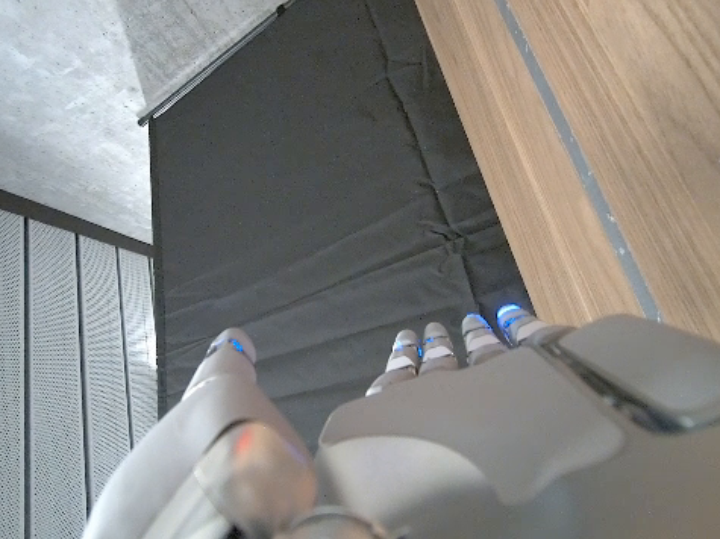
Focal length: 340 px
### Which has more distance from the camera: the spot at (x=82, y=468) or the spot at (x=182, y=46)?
The spot at (x=82, y=468) lies farther out.

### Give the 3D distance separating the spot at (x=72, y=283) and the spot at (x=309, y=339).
Around 1.29 m, point to point.

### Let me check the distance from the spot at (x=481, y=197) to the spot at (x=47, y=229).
Around 1.67 m, point to point.

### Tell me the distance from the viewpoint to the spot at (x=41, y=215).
Around 1.32 m.

